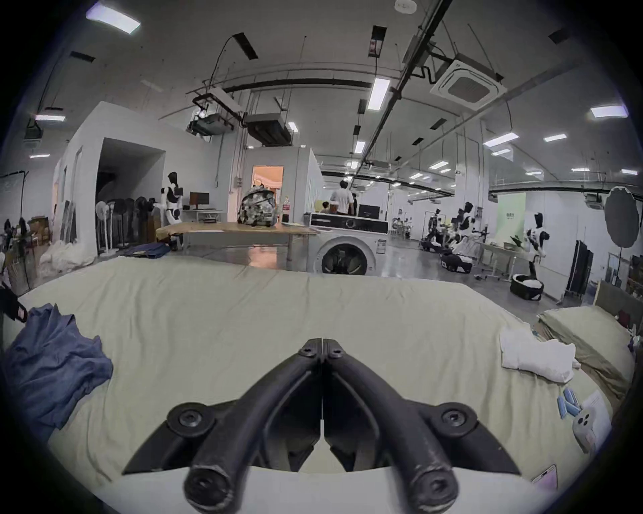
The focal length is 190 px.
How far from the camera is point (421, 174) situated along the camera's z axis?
688.6 centimetres

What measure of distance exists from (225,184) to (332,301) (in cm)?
624.0

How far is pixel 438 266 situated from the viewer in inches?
157.03

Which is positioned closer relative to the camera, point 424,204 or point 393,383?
point 393,383

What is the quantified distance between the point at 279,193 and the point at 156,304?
6.692 metres

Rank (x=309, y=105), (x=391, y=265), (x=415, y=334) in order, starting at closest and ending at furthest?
1. (x=415, y=334)
2. (x=391, y=265)
3. (x=309, y=105)

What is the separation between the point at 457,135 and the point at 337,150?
201.67 inches

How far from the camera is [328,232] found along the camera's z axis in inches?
53.76

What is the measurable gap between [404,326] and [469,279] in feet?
12.304

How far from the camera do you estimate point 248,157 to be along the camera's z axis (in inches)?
231.04

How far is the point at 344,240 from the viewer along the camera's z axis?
1380mm

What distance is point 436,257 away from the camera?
5099 mm

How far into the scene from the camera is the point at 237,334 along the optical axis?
1.284ft

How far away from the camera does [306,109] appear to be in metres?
6.033

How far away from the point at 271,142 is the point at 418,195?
593.2 centimetres

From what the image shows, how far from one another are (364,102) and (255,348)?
25.710 feet

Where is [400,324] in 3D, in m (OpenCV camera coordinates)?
(0.221, 0.191, 0.487)

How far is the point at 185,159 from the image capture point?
13.243 ft

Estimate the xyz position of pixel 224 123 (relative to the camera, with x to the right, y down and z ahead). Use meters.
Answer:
(-2.930, -4.030, 4.321)

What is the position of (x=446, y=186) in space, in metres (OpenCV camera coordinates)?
(5.371, -3.036, 6.709)

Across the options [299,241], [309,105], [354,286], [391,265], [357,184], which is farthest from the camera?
[357,184]

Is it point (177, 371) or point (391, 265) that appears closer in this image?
point (177, 371)

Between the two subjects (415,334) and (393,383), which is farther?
(415,334)
